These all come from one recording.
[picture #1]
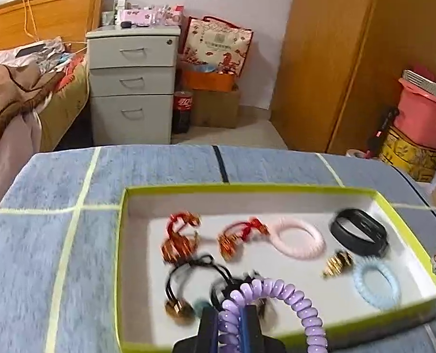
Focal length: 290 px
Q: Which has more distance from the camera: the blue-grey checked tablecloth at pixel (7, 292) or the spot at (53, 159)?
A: spot at (53, 159)
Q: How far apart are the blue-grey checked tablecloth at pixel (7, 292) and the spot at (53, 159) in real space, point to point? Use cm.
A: 20.1
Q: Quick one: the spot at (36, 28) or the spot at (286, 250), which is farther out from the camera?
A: spot at (36, 28)
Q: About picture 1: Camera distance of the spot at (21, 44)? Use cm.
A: 127.9
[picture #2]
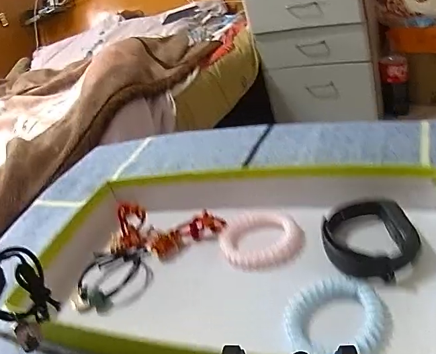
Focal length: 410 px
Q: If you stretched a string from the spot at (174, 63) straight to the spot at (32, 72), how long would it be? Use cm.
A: 99.8
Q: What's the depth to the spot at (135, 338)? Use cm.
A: 19.2
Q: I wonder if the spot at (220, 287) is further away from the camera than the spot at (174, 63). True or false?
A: False.
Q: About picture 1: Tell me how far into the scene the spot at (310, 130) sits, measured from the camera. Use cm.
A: 128.9
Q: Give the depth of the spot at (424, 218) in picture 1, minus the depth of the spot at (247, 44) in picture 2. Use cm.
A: -103.0
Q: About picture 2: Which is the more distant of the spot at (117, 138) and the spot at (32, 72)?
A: spot at (32, 72)
